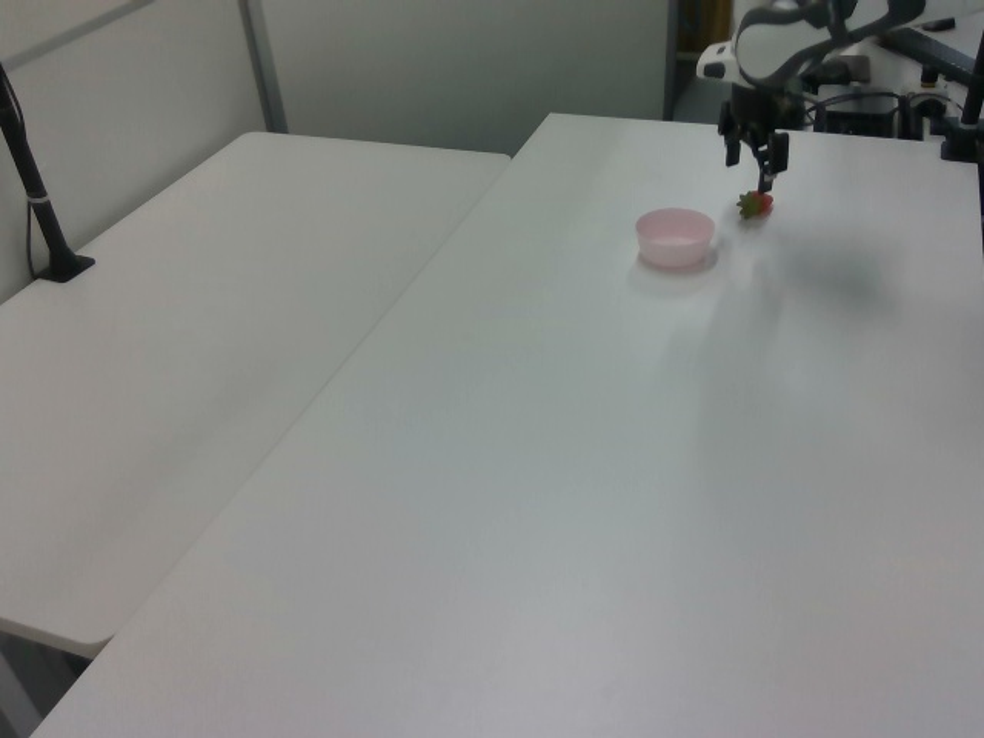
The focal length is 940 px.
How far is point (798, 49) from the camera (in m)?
1.14
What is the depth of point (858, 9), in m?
1.06
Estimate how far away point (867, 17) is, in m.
1.06
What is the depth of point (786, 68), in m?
1.17
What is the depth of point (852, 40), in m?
1.09
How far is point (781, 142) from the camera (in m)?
1.36
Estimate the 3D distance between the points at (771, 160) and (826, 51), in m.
0.27
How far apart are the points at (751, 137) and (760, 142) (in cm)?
1.5
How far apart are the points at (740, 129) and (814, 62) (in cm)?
23.0
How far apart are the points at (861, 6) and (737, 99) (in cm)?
31.0
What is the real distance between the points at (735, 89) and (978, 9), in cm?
37.8
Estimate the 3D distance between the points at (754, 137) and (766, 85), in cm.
19.7
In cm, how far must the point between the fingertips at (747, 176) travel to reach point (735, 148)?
5.0
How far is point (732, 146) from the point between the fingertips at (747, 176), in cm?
5.3
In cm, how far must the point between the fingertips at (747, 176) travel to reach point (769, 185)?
5.7
